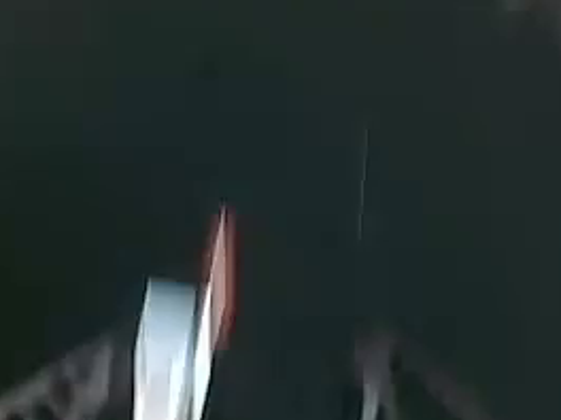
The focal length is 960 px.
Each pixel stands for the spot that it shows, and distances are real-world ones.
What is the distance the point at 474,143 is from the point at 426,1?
0.080m

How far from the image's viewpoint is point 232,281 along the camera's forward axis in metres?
0.358

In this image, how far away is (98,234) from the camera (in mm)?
352

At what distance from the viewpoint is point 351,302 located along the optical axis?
367mm

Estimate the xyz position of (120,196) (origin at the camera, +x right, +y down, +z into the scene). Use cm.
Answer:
(-6.1, -0.5, 36.3)

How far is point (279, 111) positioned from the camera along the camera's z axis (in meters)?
0.404

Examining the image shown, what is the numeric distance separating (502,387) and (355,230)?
81 millimetres

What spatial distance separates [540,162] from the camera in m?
0.429

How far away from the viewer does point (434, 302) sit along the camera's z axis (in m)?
0.377

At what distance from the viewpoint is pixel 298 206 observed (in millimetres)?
382

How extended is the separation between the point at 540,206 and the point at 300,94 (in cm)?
11.1

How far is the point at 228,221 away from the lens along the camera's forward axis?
0.370 metres

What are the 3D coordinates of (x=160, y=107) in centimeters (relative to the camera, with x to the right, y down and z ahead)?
(-4.9, -4.2, 38.8)

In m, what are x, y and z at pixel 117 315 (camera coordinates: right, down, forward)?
(-0.058, 0.037, 0.338)

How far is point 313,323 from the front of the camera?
1.174ft

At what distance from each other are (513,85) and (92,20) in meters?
0.191

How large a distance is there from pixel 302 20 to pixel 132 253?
145 millimetres

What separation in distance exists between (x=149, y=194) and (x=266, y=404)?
0.303 ft
